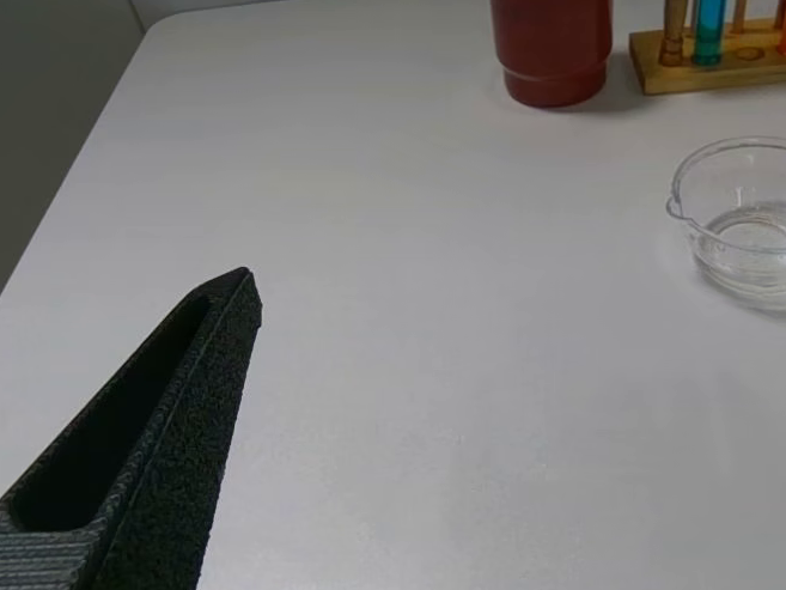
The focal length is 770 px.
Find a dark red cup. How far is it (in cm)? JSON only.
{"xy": [549, 7], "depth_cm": 45.9}
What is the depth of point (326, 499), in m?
0.324
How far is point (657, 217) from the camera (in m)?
0.430
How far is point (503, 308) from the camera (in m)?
0.392
